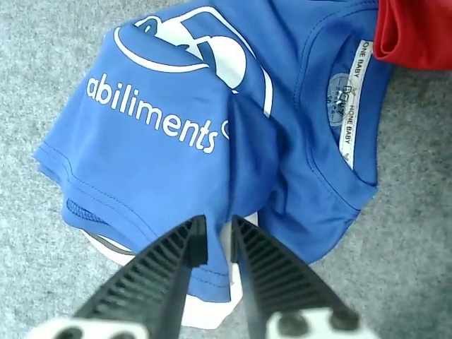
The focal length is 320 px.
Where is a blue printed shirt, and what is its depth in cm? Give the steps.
Position in the image: (162, 162)
Endpoints: (123, 24), (350, 221)
Apparent size = sqrt((350 - 123)^2 + (221 - 24)^2) = 301 px
Real size ≈ 21.7 cm
Distance from the camera = focal length * real size / apparent size = 320 * 21.7 / 301 = 23.1 cm
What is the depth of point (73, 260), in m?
0.297
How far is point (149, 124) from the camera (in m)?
0.212
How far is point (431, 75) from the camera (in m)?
0.223
